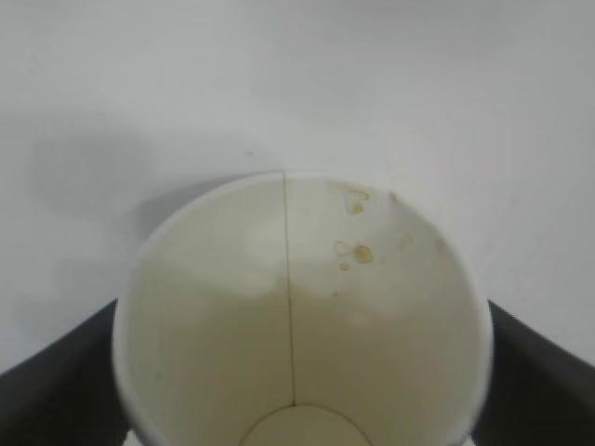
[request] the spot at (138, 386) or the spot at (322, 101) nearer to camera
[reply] The closer one is the spot at (138, 386).
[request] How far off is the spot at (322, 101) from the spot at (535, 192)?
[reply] roughly 0.061 meters
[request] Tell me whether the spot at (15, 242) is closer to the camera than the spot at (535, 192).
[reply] No
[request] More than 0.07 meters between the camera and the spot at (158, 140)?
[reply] Yes
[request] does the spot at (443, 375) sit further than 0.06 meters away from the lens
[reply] Yes
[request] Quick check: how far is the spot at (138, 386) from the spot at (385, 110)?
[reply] Estimated: 0.086 meters.
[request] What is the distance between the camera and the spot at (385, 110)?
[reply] The camera is 0.125 meters from the spot at (385, 110).
